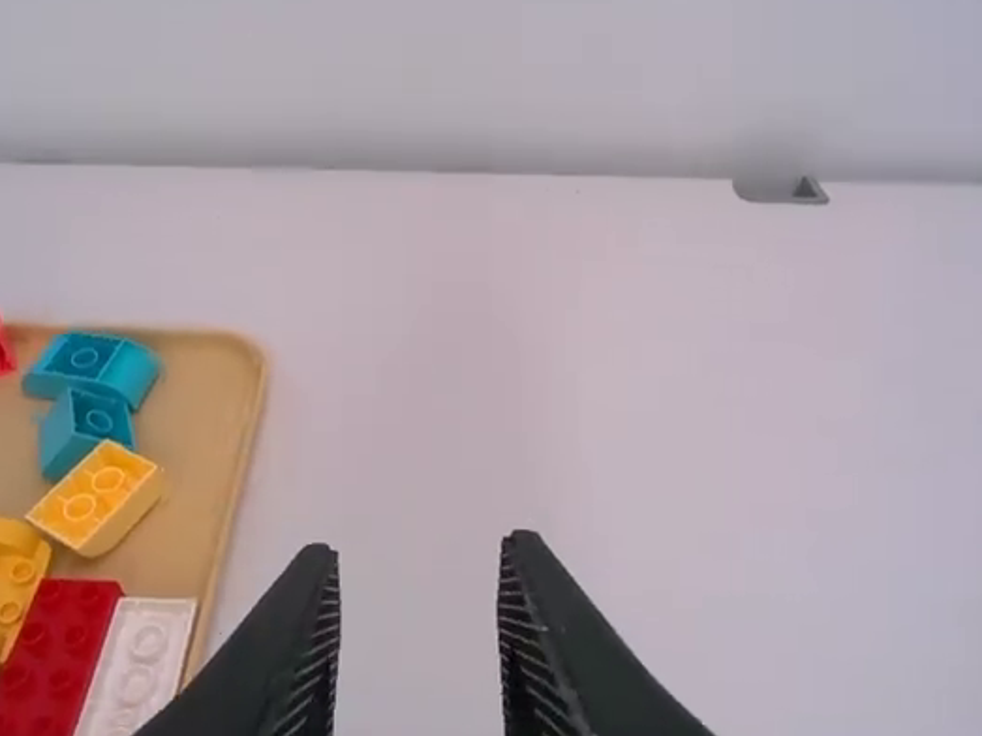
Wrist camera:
Q1. Wrist camera view: which way, up or down, to aim the gripper at the red brick at <59, 661>?
(A) down
(B) up
A1. A

Q2. what's the forward distance to the red brick at <59, 661> from the fingertips along the approach axis
(A) 11.4 centimeters
(B) 7.4 centimeters
(C) 4.8 centimeters
A2. A

Q3. How much more must the gripper move forward for its fingers to be level with the loose yellow brick at <98, 498>?
(A) 17.9 centimeters
(B) 7.9 centimeters
(C) 5.3 centimeters
(D) 11.9 centimeters
A3. A

Q4. Fingertips to the tan tray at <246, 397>, what's the distance?
(A) 60.0 centimeters
(B) 30.6 centimeters
(C) 15.6 centimeters
(D) 7.9 centimeters
A4. B

Q5. Hey, is the white brick at <138, 680> within 10 centimeters of your fingertips right now?
(A) No
(B) Yes
A5. A

Q6. Figure out whether the red brick at <59, 661> lies left or right of the hand.
(A) right
(B) left
A6. B

Q7. right of the claw: the loose yellow brick at <98, 498>?
(A) Yes
(B) No
A7. B

